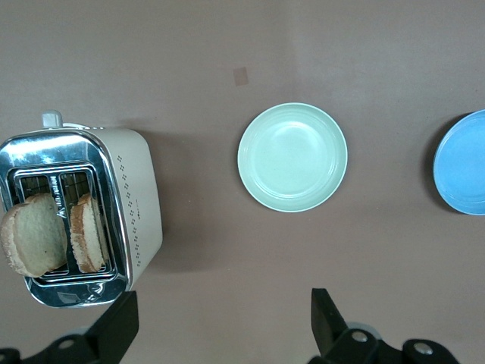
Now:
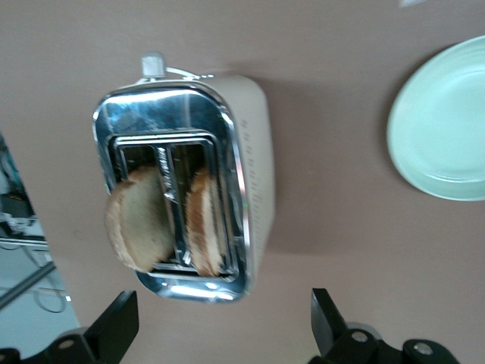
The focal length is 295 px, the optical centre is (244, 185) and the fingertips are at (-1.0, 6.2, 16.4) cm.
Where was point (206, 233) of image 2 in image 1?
[85, 234]
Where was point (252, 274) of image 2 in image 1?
[131, 274]
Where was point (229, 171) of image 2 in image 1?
[107, 191]
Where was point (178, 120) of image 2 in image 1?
[66, 155]
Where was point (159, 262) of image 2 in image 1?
[50, 270]
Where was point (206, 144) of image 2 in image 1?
[88, 172]
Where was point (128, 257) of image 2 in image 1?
[19, 262]
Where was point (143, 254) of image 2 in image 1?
[35, 262]
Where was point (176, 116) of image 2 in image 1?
[65, 152]
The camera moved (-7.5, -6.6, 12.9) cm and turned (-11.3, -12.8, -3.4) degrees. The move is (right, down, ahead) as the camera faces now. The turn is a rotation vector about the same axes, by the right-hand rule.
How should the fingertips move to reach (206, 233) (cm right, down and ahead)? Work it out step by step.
In image 1: (85, 234)
Lens distortion: small
Corrected for the turn = (85, 234) rotated by (11.3, 12.8, 3.4) degrees = (163, 167)
Shift in y = 167 − 233 = -66 px
Pixels from centre = 167 − 185 = -18 px
Depth = (focal length × move down − pixels from centre × move ahead) / shift = (295 × (-6.6) − (-18) × 12.9) / (-66) = (-1947 − (-232.2)) / (-66) = -1714.8 / (-66) = 26.0 cm
Right of the camera = (x − centre x) × depth / focal length = (206 − 244) × 26.0 / 295 = -3.3 cm
Down from the camera = (y − centre y) × depth / focal length = (233 − 185) × 26.0 / 295 = 4.2 cm
From the fingertips = (right, down, depth) − fingertips = (-3.3, 4.2, 26.0) − (-1.0, 6.2, 16.4) = (-2.3, -2.0, 9.6) cm
Between the fingers? no
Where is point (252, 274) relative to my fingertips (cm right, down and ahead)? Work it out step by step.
In image 1: (131, 274)
Lens distortion: small
Corrected for the turn = (131, 274) rotated by (11.3, 12.8, 3.4) degrees = (202, 206)
Shift in y = 206 − 274 = -68 px
Pixels from centre = 206 − 185 = 21 px
Depth = (focal length × move down − pixels from centre × move ahead) / shift = (295 × (-6.6) − 21 × 12.9) / (-68) = (-1947 − 270.9) / (-68) = -2217.9 / (-68) = 32.6 cm
Right of the camera = (x − centre x) × depth / focal length = (252 − 244) × 32.6 / 295 = 0.9 cm
Down from the camera = (y − centre y) × depth / focal length = (274 − 185) × 32.6 / 295 = 9.8 cm
From the fingertips = (right, down, depth) − fingertips = (0.9, 9.8, 32.6) − (-1.0, 6.2, 16.4) = (1.9, 3.6, 16.2) cm
Between the fingers? no
